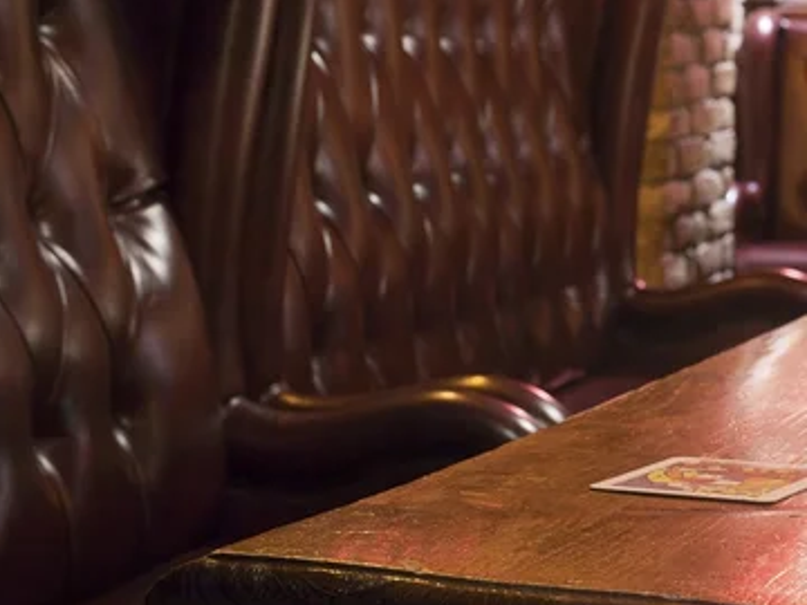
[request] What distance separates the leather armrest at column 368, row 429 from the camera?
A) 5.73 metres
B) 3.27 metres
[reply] B
